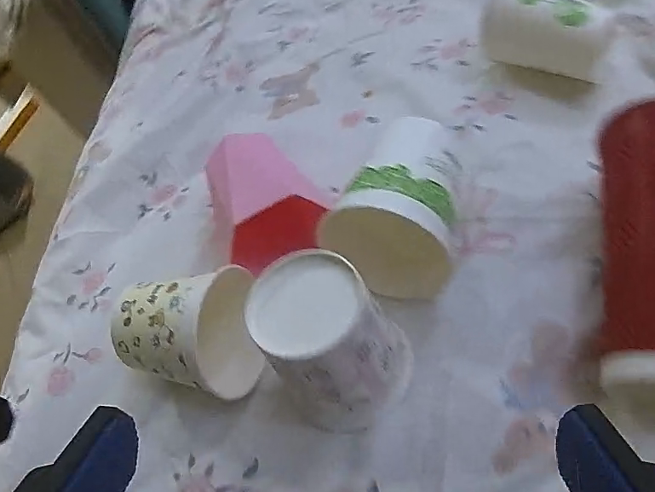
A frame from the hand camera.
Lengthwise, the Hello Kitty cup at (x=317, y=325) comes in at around 0.09 m.
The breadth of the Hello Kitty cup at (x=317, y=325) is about 0.05 m.
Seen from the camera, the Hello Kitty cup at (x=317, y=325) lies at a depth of 0.22 m.
